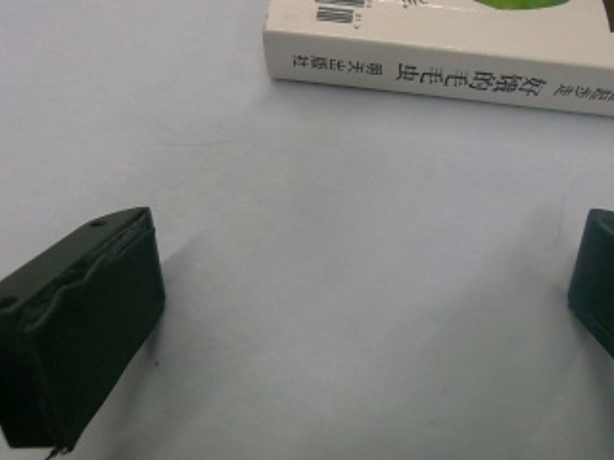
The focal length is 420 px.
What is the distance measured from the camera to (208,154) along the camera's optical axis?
113 mm

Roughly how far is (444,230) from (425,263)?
0.033 ft

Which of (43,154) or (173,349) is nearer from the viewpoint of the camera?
(173,349)

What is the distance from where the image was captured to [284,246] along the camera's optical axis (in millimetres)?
102

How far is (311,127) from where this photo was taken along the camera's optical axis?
0.375ft

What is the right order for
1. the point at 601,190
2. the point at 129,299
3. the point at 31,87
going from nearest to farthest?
the point at 129,299, the point at 601,190, the point at 31,87

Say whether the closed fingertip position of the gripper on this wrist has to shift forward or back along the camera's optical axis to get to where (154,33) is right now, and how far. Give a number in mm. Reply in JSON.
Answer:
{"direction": "forward", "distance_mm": 21}

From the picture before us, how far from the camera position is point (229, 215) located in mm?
106

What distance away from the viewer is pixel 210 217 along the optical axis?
106 mm

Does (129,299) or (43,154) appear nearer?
(129,299)

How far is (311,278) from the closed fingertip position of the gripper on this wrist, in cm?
2.3

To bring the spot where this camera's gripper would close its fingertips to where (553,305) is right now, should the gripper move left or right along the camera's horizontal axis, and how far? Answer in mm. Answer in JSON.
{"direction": "right", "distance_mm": 38}

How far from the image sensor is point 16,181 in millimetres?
113

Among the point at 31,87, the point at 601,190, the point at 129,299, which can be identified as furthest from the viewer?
the point at 31,87

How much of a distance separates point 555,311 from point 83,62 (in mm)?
145

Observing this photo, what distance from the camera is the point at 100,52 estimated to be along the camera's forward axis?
0.422 feet

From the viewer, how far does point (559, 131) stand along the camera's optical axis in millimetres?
110

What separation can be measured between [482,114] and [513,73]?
1.3cm

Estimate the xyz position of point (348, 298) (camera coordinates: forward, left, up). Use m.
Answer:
(0.096, -0.010, -0.016)

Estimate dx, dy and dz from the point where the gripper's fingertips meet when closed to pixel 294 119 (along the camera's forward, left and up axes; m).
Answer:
(0.005, 0.022, 0.032)

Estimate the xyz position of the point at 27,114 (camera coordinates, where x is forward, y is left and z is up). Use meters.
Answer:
(0.121, 0.077, 0.032)

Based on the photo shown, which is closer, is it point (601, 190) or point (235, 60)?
point (601, 190)

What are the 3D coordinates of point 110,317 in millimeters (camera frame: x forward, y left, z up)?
(69, 31, -14)

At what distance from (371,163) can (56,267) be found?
7.4cm

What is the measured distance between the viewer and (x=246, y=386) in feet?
0.294

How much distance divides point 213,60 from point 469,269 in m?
0.094

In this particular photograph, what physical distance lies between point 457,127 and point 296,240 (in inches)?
2.16
